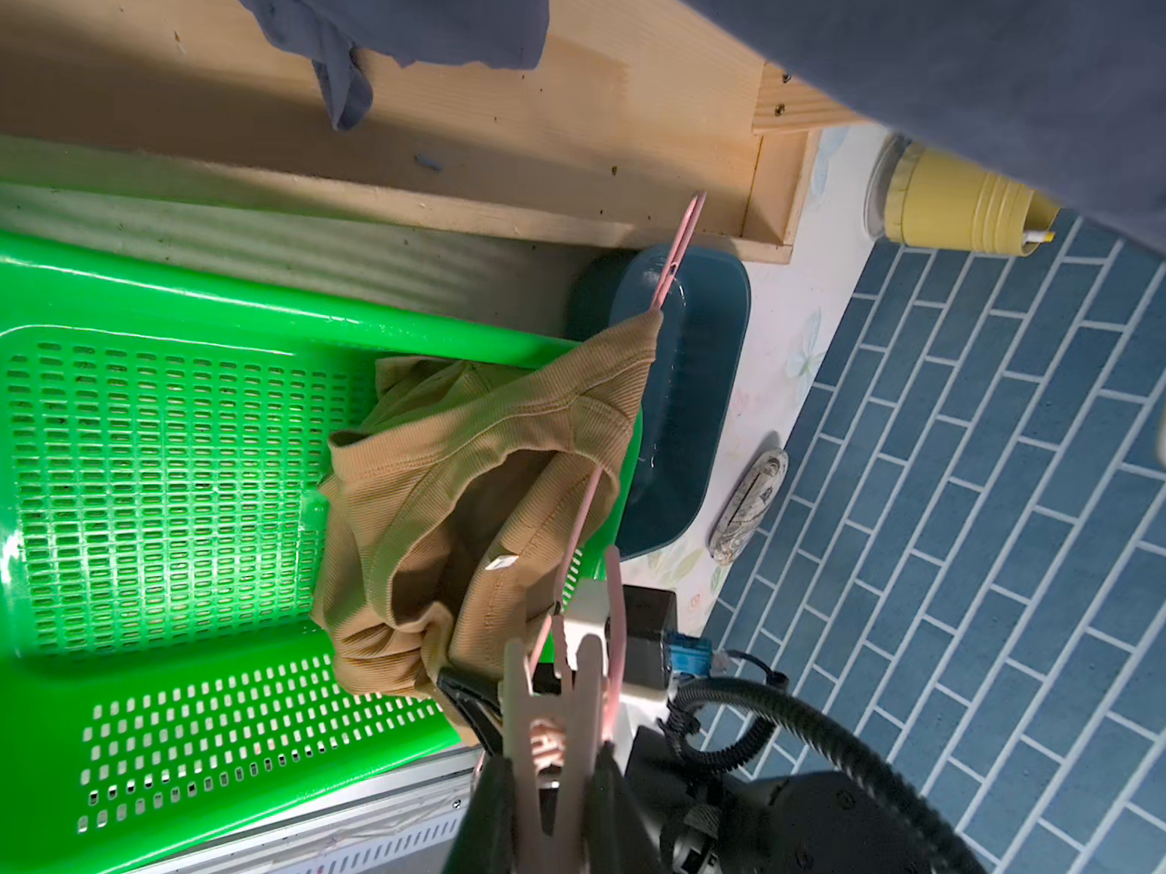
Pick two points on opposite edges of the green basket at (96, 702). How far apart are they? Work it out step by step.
Physical span ≈ 26.2 cm
Opposite edges: (207, 275), (207, 838)
Span in the image = 838 − 275 = 563 px
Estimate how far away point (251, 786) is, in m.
0.284
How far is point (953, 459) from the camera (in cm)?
62.8
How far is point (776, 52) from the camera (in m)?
0.101
